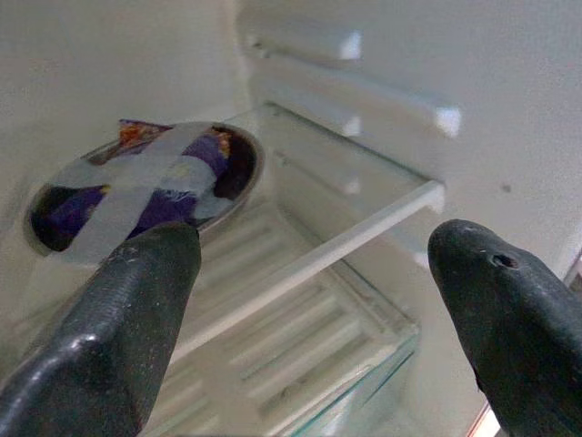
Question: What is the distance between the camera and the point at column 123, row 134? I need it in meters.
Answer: Around 0.287m.

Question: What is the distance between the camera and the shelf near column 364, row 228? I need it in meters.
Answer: Around 0.224m.

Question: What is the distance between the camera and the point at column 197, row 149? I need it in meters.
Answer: Around 0.264m.

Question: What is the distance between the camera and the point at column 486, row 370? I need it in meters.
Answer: Around 0.074m.

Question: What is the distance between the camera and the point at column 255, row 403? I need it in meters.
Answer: Around 0.315m.

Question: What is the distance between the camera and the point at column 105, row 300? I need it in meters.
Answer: Around 0.061m.

